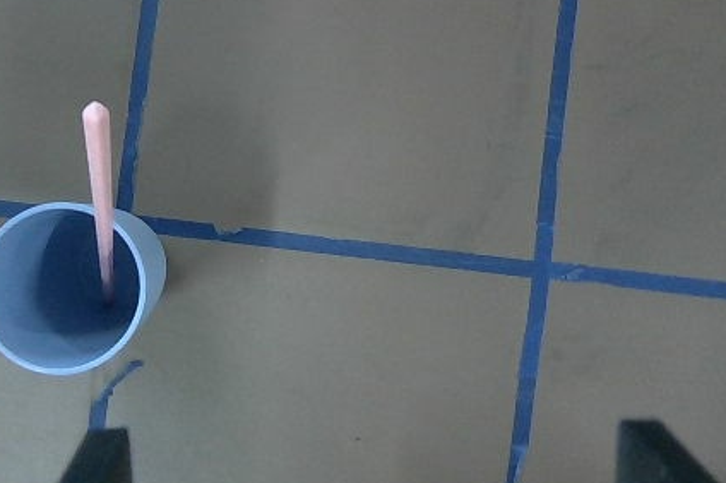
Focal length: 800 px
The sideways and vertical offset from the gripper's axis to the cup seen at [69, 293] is 14.8cm to the left and 5.3cm down.
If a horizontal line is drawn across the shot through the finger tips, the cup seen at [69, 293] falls above it.
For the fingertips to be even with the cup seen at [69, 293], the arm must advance 28.1cm.
